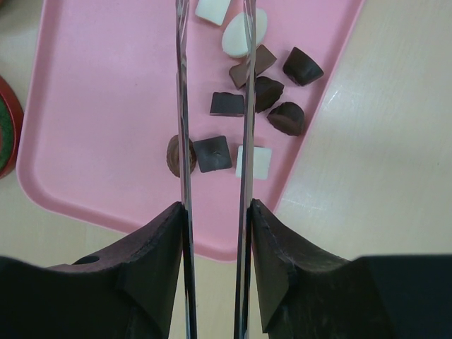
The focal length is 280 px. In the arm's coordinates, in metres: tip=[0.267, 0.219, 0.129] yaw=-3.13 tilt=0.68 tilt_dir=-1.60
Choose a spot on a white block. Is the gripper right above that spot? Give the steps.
White block: pixel (256, 161)
Going straight down, the gripper lands at: (218, 172)
Offset right in the picture ≈ 0.031 m
Offset up in the picture ≈ 0.012 m
Picture right, in the arm's axes = (cos(yaw), sin(yaw)) = (cos(-3.13), sin(-3.13)) = (-1.000, -0.012)
Picture up, in the arm's axes = (-sin(yaw), cos(yaw)) = (0.012, -1.000)
Move = offset right × picture right + offset up × picture up = 0.031 × (-1.000, -0.012) + 0.012 × (0.012, -1.000) = (-0.031, -0.012) m
New position = tip + move = (0.267, 0.219) + (-0.031, -0.012) = (0.236, 0.207) m
Length of the move = √((-0.031)² + (-0.012)²) = 0.033 m
Lined up (within 0.02 m)? 0.033 ≥ 0.02, so no
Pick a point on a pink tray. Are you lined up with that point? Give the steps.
Pink tray: pixel (92, 106)
Going straight down, the gripper lands at: (218, 172)
Offset right in the picture ≈ -0.101 m
Offset up in the picture ≈ 0.057 m
Picture right, in the arm's axes = (cos(yaw), sin(yaw)) = (cos(-3.13), sin(-3.13)) = (-1.000, -0.012)
Picture up, in the arm's axes = (-sin(yaw), cos(yaw)) = (0.012, -1.000)
Move = offset right × picture right + offset up × picture up = -0.101 × (-1.000, -0.012) + 0.057 × (0.012, -1.000) = (0.102, -0.056) m
New position = tip + move = (0.267, 0.219) + (0.102, -0.056) = (0.369, 0.163) m
Length of the move = √(0.102² + (-0.056)²) = 0.116 m
Lined up (within 0.02 m)? 0.116 ≥ 0.02, so no
